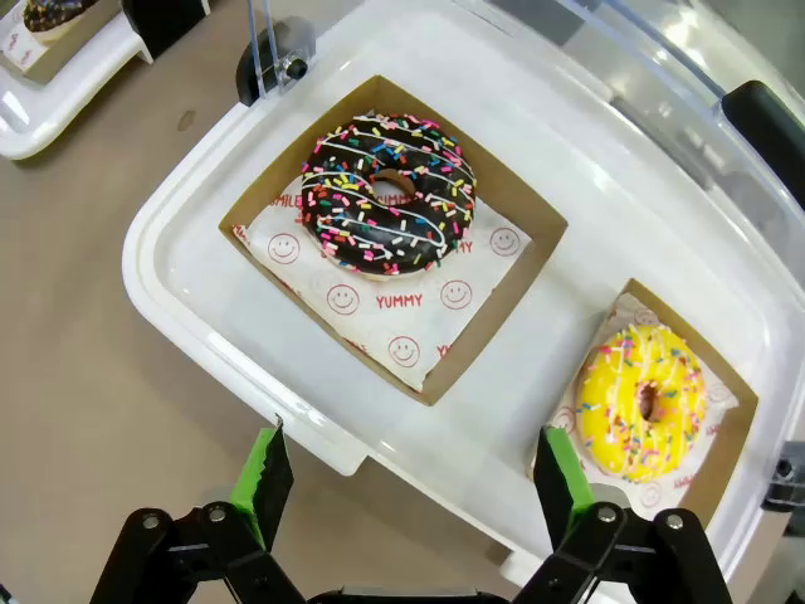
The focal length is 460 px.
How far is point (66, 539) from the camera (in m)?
0.207
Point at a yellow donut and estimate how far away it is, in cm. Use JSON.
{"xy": [642, 403], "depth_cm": 24.2}
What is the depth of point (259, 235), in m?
0.241
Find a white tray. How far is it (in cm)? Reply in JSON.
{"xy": [644, 223], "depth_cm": 28.5}
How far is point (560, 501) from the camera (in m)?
0.115
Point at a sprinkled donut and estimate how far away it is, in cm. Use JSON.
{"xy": [372, 238], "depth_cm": 21.7}
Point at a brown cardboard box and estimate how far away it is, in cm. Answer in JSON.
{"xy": [501, 188], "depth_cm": 25.3}
